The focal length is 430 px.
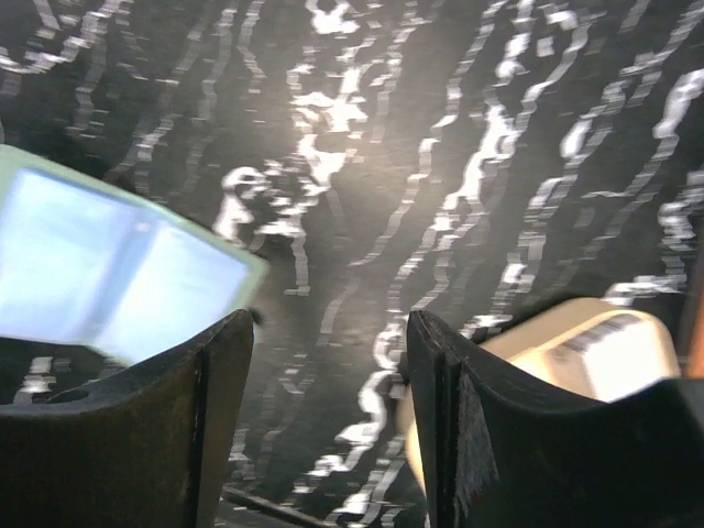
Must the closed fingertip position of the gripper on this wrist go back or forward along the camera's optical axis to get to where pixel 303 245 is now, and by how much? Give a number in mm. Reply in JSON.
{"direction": "forward", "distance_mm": 136}

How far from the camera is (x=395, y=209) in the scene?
0.289m

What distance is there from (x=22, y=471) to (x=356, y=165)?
25.3 cm

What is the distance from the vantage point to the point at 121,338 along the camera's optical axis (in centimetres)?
28.2

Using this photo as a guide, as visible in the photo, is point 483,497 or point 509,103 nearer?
point 483,497

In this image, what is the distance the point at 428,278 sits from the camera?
0.303 m

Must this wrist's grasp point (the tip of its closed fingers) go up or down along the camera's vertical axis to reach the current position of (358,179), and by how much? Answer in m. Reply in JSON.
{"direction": "up", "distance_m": 0.074}

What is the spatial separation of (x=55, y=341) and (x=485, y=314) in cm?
28.1

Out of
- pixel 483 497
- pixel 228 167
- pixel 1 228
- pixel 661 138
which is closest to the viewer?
pixel 483 497

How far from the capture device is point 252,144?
0.268 meters

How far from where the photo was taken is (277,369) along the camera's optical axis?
0.990 ft

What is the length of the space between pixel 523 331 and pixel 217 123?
24.4 centimetres

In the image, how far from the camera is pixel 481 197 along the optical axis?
0.296 m

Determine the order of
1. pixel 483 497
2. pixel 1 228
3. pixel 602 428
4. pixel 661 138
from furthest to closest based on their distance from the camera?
1. pixel 661 138
2. pixel 1 228
3. pixel 483 497
4. pixel 602 428

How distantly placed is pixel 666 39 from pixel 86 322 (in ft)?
1.400

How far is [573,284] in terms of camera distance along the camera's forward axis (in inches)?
12.59

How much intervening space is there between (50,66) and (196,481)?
26.2cm

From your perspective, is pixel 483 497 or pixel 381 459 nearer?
pixel 483 497

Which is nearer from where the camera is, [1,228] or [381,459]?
[1,228]

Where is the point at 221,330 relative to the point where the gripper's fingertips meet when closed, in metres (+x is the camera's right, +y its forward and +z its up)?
(-0.027, -0.033, 0.000)

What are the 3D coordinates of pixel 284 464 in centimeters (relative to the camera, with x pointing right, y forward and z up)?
(-5.1, 31.9, -14.5)

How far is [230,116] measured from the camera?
0.862 ft

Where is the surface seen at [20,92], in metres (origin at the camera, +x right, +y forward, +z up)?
(-0.190, 0.244, 0.100)

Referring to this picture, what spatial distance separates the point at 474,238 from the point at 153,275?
216 mm

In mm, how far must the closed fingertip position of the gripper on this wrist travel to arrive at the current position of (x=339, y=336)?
156

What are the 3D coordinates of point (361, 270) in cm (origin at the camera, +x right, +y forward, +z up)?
(0.6, 29.5, -0.1)

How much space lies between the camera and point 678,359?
13.63 inches
